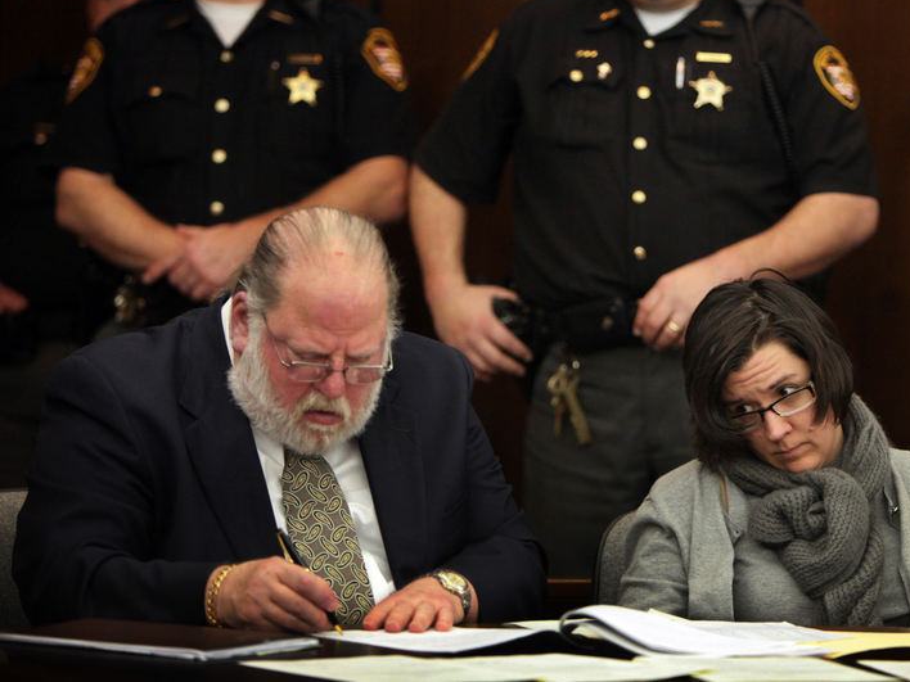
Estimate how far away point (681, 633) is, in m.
4.281
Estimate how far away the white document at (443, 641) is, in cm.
431.6
